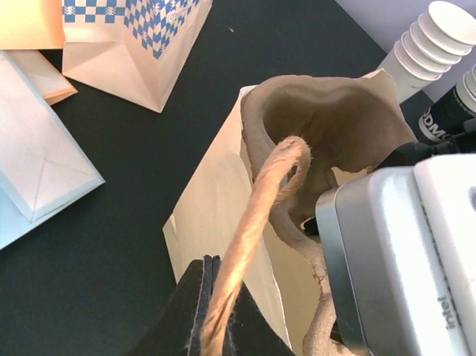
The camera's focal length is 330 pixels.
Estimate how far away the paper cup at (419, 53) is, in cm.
48.9
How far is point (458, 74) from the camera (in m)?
0.641
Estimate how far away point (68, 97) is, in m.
0.452
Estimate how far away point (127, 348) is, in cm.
33.6
